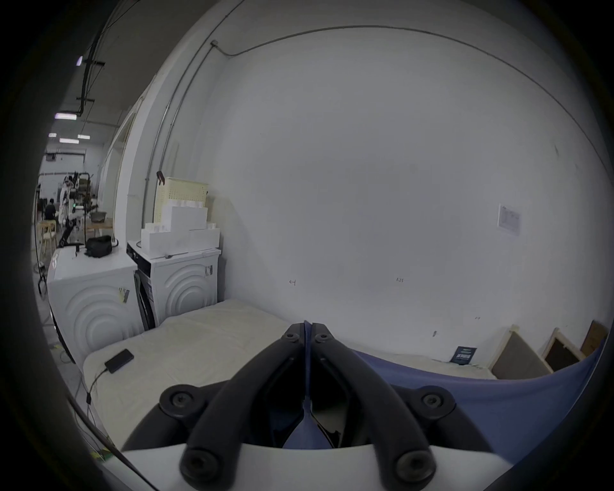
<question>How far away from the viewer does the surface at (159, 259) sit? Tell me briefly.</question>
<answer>Maybe 82.2cm.</answer>
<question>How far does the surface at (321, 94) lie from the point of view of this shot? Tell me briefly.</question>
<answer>99.7cm.</answer>
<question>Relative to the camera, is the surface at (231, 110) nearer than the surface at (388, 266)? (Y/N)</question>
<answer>N</answer>
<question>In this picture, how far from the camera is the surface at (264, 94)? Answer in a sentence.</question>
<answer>Its depth is about 117.3cm.</answer>
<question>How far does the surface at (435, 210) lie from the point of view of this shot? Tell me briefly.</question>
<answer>Around 82.6cm.</answer>
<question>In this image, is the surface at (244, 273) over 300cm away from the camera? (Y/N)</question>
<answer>N</answer>
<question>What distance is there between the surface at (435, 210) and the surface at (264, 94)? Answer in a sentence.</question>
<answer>That's roughly 158.3cm.</answer>
